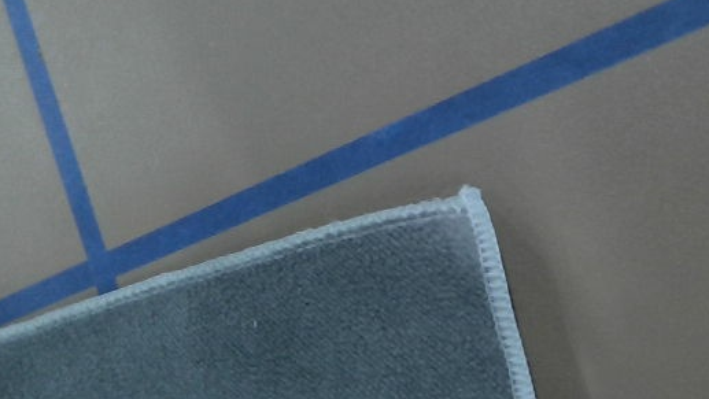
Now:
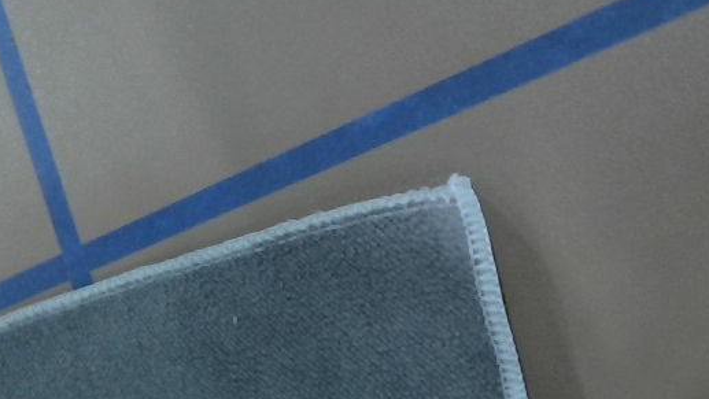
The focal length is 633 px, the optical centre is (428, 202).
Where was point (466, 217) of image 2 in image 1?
[477, 226]
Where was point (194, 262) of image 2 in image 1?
[215, 269]
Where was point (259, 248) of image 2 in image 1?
[279, 256]
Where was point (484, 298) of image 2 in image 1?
[494, 304]
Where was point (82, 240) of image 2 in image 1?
[108, 247]
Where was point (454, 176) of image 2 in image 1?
[465, 187]
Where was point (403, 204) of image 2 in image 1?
[416, 214]
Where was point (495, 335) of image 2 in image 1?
[505, 339]
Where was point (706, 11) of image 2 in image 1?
[705, 32]
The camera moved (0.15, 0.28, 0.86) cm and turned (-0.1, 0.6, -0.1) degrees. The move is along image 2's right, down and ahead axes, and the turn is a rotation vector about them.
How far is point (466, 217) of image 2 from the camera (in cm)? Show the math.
In image 1: (477, 226)
Lens distortion: small
With the camera's turn undone = (477, 226) rotated by (0.1, -0.6, 0.1) degrees = (470, 225)
Parallax in y = 225 - 217 = 8 px, too small to triangulate
Depth by eye ≈ 16.8 cm
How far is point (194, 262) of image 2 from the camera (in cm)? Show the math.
In image 1: (215, 269)
Lens distortion: small
With the camera's turn undone = (215, 269) rotated by (0.1, -0.6, 0.1) degrees = (208, 268)
Parallax in x = 208 - 194 = 14 px
Pixels from centre = 208 - 428 = -220 px
Depth = (focal length * move right - pixels from centre * move ahead) / parallax = (633 * 0.15 - (-220) * 0.86) / 14 = (94.95 - (-189.2)) / 14 = 284.15 / 14 = 20.3 cm
